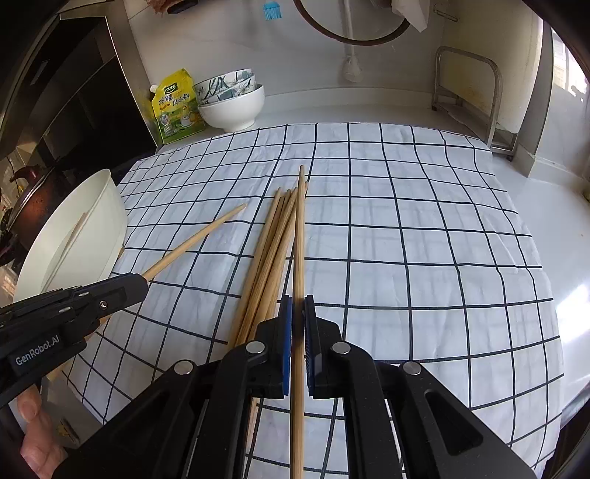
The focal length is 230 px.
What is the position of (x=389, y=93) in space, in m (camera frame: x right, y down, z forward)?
(0.202, -0.341, 0.371)

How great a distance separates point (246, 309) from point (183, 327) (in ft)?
0.191

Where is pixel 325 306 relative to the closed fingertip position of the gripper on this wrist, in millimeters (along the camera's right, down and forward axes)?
(20, 2, 27)

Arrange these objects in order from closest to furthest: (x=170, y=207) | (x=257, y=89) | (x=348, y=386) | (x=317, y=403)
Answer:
(x=348, y=386), (x=317, y=403), (x=170, y=207), (x=257, y=89)

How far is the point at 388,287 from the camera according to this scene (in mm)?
155

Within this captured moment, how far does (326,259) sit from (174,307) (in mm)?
136

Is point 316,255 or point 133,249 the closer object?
point 316,255

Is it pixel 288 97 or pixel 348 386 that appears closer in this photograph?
pixel 348 386

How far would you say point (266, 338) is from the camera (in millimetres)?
85

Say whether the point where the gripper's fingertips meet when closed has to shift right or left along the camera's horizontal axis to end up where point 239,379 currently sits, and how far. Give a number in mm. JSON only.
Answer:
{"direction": "left", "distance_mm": 19}

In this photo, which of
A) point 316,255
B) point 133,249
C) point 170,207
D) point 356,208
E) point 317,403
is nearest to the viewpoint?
point 317,403

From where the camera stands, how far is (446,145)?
0.236m

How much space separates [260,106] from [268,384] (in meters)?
0.434

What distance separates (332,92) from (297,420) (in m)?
0.524

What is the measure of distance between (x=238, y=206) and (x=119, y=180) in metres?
0.428

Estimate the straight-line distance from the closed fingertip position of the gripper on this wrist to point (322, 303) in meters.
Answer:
0.033

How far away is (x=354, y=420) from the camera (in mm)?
46

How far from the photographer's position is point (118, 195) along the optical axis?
9.34 inches

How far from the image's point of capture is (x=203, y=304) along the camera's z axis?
6.68 inches

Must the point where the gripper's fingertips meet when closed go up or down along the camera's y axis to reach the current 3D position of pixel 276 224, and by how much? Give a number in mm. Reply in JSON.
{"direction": "up", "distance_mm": 61}

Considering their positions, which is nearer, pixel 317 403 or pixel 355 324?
pixel 317 403

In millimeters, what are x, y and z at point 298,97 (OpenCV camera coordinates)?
(4, -332, 406)

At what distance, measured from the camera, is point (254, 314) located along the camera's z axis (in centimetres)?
14.8

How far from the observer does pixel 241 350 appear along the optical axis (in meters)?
0.074

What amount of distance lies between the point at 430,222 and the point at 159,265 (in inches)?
9.03

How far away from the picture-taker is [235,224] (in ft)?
0.711

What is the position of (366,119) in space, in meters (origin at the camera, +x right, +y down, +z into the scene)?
(0.127, -0.237, 0.345)
